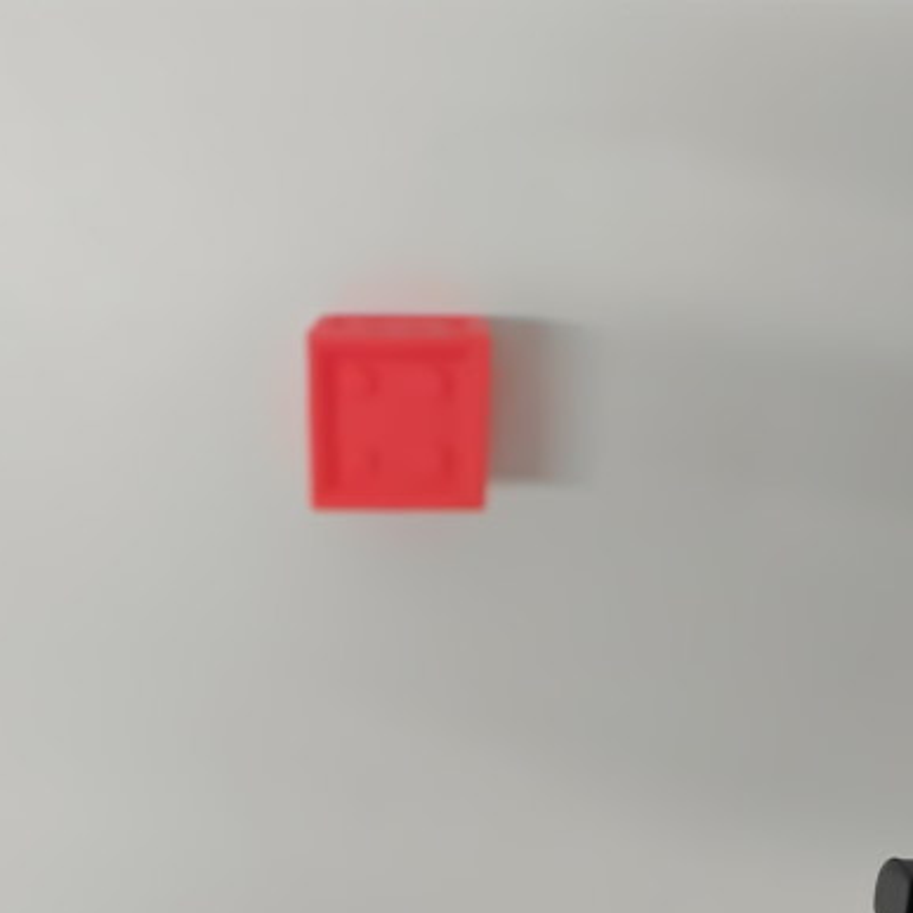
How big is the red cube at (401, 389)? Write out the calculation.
Physical size: about 6.0 cm
Edges: (401, 317), (401, 508)
Apparent size = 508 - 317 = 191 px
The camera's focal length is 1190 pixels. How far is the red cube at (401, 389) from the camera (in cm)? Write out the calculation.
Distance from the camera = focal length * physical size / apparent size = 1190 * 6.0 / 191 = 37.4 cm
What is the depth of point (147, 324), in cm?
39.4
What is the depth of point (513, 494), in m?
0.411
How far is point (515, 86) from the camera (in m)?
0.375
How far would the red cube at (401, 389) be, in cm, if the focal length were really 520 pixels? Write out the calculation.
Distance from the camera = focal length * physical size / apparent size = 520 * 6.0 / 191 = 16.3 cm
